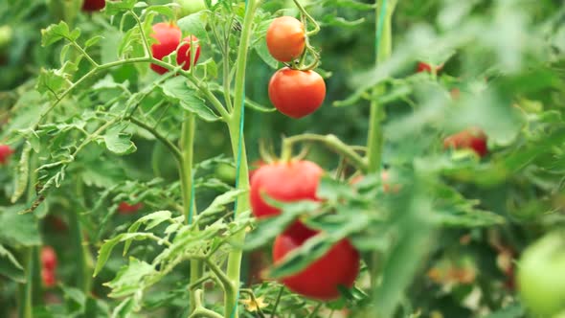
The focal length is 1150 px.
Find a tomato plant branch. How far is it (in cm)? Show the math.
Location: (327, 143)
Edge pixels: (283, 140), (366, 161)
Apparent size = sqrt((366 - 283)^2 + (161 - 140)^2) = 86 px
Real size ≈ 7.1 cm
Distance = focal length * real size / apparent size = 1150 * 7.1 / 86 = 94.9 cm
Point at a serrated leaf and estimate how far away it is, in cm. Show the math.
Location: (130, 278)
Edge pixels: (108, 296), (149, 264)
Apparent size = sqrt((149 - 108)^2 + (296 - 264)^2) = 52 px
Real size ≈ 4.7 cm
Distance = focal length * real size / apparent size = 1150 * 4.7 / 52 = 103.9 cm
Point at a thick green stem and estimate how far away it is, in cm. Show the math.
Location: (189, 190)
Edge pixels: (187, 113), (192, 310)
Apparent size = sqrt((192 - 187)^2 + (310 - 113)^2) = 197 px
Real size ≈ 23.6 cm
Distance = focal length * real size / apparent size = 1150 * 23.6 / 197 = 137.8 cm
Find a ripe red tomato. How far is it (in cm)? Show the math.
Location: (321, 268)
Edge pixels: (273, 256), (356, 277)
Apparent size = sqrt((356 - 273)^2 + (277 - 256)^2) = 86 px
Real size ≈ 7.2 cm
Distance = focal length * real size / apparent size = 1150 * 7.2 / 86 = 96.3 cm
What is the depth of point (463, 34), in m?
0.822
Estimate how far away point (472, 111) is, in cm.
79.0
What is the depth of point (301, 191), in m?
0.947
